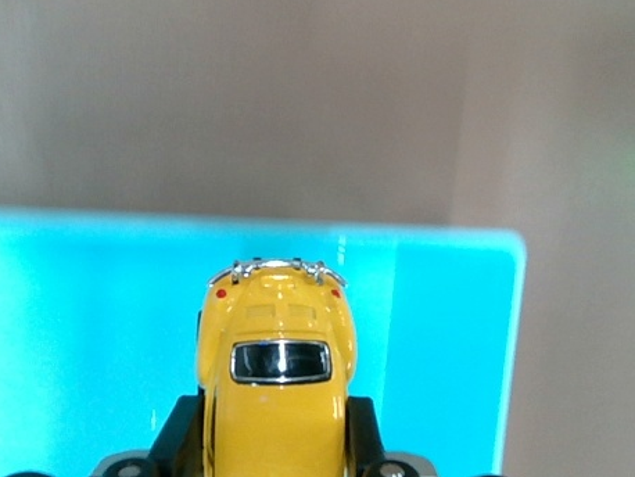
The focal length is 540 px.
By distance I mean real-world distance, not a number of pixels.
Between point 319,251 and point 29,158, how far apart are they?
0.150 meters

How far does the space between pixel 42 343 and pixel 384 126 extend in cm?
21.7

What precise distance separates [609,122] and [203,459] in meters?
0.387

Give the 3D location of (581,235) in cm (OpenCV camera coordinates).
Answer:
(19.8, -0.3, 40.5)

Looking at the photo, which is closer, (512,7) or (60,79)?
(60,79)

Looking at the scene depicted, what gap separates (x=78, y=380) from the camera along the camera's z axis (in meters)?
0.260

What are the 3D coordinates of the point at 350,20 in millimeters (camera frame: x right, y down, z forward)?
(18, -125, 302)

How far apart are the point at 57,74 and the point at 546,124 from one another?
0.312 m

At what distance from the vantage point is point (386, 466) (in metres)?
0.119

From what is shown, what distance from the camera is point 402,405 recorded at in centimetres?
31.3

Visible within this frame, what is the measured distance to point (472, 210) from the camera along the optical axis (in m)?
0.358

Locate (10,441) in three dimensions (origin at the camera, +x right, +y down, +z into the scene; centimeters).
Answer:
(-14.4, 9.5, 25.0)

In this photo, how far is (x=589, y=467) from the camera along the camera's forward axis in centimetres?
43.6

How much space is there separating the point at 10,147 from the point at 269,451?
187 mm

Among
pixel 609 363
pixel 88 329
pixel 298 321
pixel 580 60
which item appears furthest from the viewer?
pixel 609 363

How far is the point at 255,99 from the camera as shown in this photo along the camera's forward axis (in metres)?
0.285

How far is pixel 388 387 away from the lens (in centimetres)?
32.3

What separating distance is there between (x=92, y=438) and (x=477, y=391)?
193 mm

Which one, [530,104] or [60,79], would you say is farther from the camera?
[530,104]

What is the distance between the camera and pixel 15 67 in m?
0.235

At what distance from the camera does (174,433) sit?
0.139 metres

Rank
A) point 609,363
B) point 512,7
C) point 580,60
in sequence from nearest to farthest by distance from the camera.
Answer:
point 512,7 < point 580,60 < point 609,363
